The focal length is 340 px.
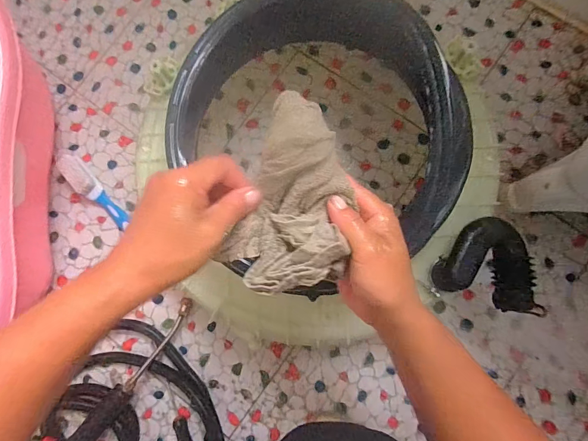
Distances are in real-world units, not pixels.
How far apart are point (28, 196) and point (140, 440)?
16.21 inches

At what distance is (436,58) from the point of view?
33.3 cm

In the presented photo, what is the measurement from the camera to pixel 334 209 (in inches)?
10.35

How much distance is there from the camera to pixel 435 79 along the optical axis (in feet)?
1.105

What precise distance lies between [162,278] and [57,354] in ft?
0.230

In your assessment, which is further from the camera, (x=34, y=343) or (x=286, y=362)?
(x=286, y=362)

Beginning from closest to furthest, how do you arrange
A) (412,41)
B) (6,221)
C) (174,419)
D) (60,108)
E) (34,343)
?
(34,343) < (412,41) < (6,221) < (174,419) < (60,108)

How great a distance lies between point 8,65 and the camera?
41.2 centimetres

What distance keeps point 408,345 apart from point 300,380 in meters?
0.342

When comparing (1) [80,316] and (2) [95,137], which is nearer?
(1) [80,316]

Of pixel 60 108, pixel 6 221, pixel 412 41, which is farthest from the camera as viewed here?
pixel 60 108

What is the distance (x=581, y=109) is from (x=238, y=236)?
58.7 cm

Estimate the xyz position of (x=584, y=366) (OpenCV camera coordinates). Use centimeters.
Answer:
(43.6, 22.1, 53.2)

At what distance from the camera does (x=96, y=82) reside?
597mm

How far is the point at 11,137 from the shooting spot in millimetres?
416

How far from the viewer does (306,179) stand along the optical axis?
256 millimetres

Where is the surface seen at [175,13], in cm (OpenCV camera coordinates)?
(-20.8, -36.3, 59.6)

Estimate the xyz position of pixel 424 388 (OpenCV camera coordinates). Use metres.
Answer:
(0.099, 0.129, 0.265)

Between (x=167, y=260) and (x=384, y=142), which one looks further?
(x=384, y=142)

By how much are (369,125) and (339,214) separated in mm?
373

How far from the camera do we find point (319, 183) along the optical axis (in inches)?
10.14

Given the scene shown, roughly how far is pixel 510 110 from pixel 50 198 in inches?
30.65

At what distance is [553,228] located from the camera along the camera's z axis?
21.44 inches
